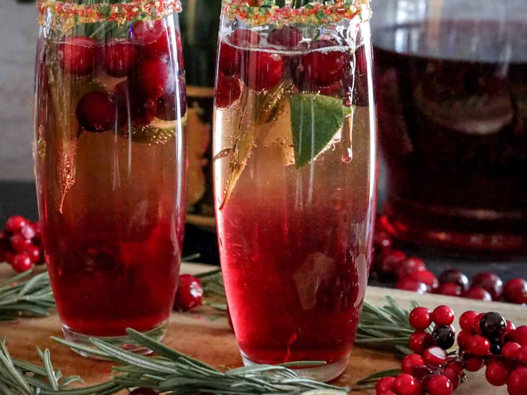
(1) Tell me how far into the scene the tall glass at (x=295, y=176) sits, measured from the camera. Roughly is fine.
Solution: 636 millimeters
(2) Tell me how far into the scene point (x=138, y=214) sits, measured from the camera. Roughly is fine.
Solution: 675 millimeters
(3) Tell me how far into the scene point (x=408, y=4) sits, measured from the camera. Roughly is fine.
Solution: 878 millimeters
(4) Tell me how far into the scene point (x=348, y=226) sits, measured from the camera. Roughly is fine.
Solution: 648 millimeters
